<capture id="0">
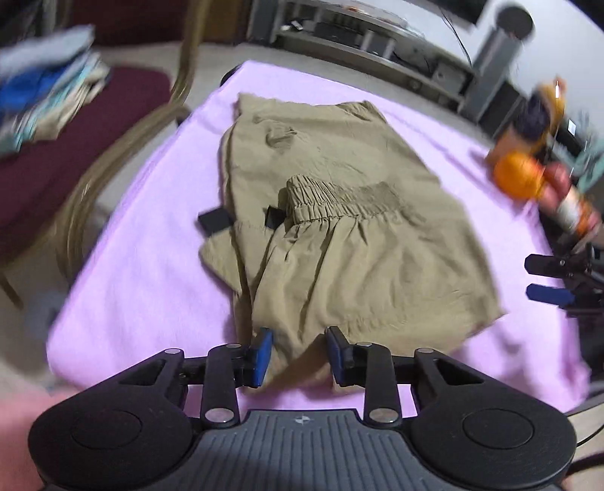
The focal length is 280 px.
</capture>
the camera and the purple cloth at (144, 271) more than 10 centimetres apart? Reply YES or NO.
YES
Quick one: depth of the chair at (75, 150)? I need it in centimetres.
18.7 centimetres
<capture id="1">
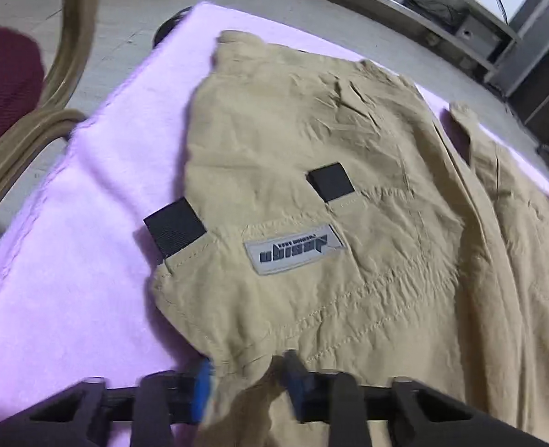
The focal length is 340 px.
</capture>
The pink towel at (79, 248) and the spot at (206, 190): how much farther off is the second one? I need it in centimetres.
3.7 centimetres
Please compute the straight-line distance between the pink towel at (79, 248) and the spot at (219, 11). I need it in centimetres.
33.3 centimetres
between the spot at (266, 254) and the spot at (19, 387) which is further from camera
The spot at (266, 254)
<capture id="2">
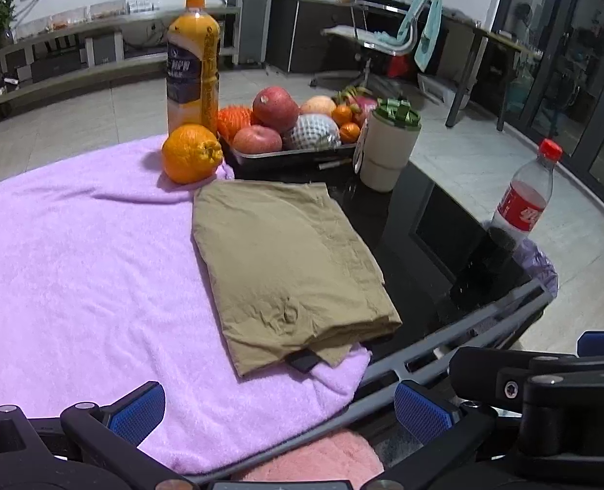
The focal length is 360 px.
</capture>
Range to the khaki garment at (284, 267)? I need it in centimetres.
39.6 centimetres
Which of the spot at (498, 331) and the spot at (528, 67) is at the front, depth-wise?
The spot at (498, 331)
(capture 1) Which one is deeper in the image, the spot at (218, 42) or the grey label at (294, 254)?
The spot at (218, 42)
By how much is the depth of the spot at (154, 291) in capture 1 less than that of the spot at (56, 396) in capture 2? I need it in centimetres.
12.7 centimetres
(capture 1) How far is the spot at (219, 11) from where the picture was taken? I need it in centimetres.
34.8 centimetres
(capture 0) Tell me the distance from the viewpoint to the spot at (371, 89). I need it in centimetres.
158.0 centimetres
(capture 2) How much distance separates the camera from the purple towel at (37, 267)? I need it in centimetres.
38.8 centimetres
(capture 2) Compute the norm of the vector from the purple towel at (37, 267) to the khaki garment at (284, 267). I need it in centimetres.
33.2 centimetres
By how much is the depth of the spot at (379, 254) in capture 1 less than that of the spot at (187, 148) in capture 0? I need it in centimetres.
8.3 centimetres
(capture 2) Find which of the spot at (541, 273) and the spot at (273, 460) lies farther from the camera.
The spot at (541, 273)
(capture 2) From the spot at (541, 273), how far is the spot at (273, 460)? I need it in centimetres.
79.5 centimetres
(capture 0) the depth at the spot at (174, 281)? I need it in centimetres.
19.9 centimetres
